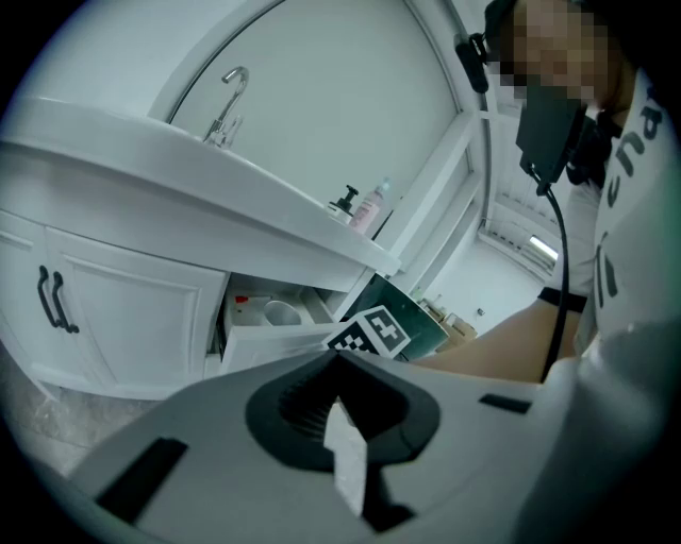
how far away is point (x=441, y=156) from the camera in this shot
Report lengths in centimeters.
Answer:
113.4
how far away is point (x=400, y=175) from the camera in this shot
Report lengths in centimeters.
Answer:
114.3
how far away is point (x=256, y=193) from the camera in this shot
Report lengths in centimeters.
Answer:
14.4
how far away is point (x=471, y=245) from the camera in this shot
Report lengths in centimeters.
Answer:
315.6
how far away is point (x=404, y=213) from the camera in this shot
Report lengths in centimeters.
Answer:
129.2
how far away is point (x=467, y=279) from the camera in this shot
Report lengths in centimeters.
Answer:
314.5
